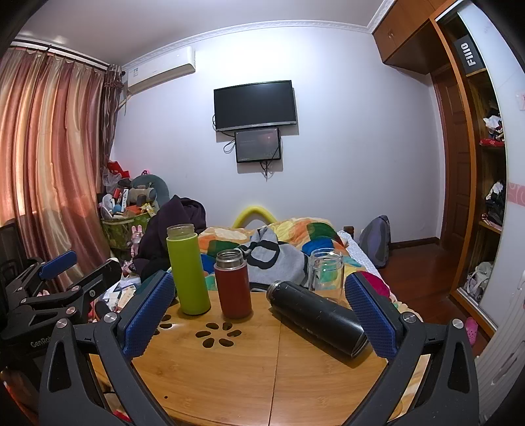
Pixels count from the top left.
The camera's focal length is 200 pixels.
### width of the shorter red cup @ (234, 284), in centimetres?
5.9 centimetres.

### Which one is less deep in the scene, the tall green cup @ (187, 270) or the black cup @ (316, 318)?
The black cup.

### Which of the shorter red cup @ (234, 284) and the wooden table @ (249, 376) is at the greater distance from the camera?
The shorter red cup.

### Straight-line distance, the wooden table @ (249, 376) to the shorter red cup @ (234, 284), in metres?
0.163 metres.

